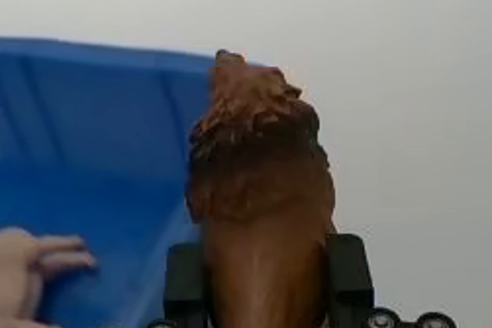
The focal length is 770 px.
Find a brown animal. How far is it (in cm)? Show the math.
Location: (257, 189)
Endpoints: (202, 238), (324, 238)
Size in pixels = 324 - 202 = 122 px
Actual size ~ 2.6 cm
Depth = focal length * actual size / size in pixels = 770 * 2.6 / 122 = 16.4 cm
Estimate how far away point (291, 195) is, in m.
0.166
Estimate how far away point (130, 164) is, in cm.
37.3
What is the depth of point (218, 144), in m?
0.171
